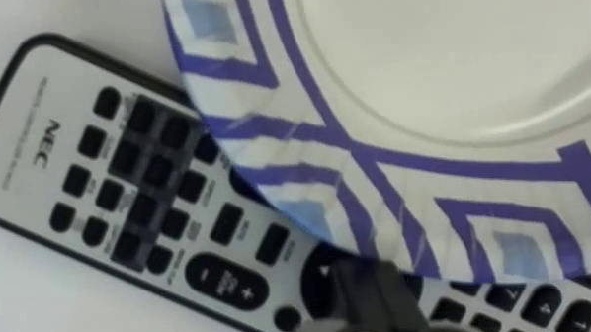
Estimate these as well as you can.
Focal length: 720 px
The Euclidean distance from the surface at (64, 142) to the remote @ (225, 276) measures 5.1 centimeters.
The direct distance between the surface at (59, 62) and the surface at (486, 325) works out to 12.2 centimeters.
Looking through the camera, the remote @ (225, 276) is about 17.9 centimeters away.
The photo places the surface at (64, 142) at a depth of 17.2 centimeters.
